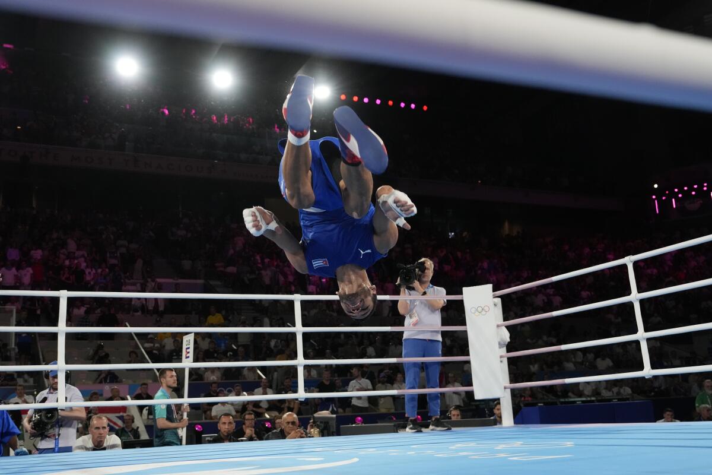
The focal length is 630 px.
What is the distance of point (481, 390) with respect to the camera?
484 cm

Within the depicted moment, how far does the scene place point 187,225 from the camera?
14.0 meters

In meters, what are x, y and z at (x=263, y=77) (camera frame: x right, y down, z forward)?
(-2.06, -3.57, 14.15)

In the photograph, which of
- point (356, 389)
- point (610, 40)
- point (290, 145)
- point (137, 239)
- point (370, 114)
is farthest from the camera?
point (370, 114)

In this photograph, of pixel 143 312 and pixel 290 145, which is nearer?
pixel 290 145

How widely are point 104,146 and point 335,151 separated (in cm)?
1073

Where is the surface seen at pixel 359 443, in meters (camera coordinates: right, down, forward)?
(0.02, 1.18, 3.61)

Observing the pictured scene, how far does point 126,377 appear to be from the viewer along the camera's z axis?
29.1 ft

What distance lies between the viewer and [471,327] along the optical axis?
4961 millimetres

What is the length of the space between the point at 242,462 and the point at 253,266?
32.8 feet

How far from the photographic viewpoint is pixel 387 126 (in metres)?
17.4

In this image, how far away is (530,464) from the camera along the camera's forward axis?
6.66 feet

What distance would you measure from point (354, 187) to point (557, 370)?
900 cm

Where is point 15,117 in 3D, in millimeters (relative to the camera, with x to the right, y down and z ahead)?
(-6885, -2415, 12789)

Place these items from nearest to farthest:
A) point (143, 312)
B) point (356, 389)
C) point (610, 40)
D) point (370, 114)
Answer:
point (610, 40)
point (356, 389)
point (143, 312)
point (370, 114)

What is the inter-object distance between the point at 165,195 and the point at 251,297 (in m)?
11.6

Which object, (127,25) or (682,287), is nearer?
(127,25)

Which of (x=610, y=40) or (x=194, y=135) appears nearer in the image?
(x=610, y=40)

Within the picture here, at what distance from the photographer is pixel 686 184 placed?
17.2 m

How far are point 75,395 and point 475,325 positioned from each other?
129 inches

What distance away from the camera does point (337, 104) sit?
1495 centimetres

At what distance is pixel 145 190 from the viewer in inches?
599

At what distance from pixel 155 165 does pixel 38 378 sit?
240 inches
